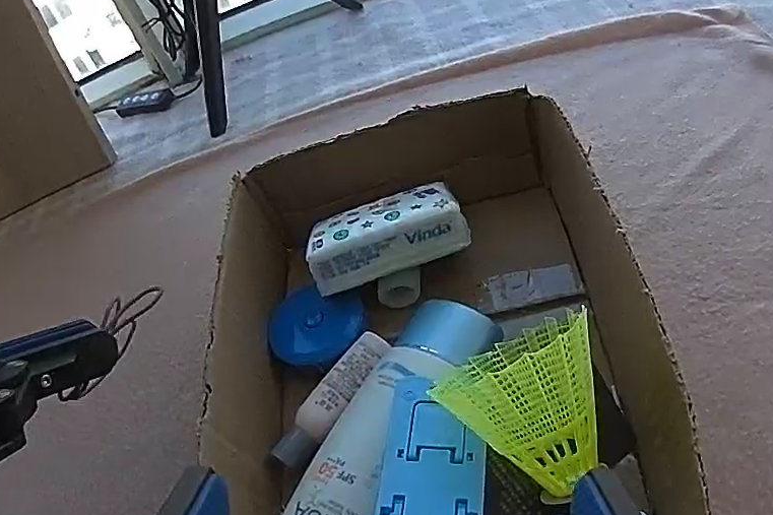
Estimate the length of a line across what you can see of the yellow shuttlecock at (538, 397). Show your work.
Physical size ≈ 4.8 cm
Edges: (495, 449), (589, 337)
Apparent size = √((589 − 495)² + (449 − 337)²) = 146 px
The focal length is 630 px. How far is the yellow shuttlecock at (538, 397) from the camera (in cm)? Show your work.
Distance = focal length × physical size ÷ apparent size = 630 × 4.8 ÷ 146 = 20.7 cm
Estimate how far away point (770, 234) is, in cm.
27.7
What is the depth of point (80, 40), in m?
0.56
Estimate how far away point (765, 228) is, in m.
0.28
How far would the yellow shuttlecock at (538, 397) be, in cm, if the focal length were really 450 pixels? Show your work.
Distance = focal length × physical size ÷ apparent size = 450 × 4.8 ÷ 146 = 14.8 cm
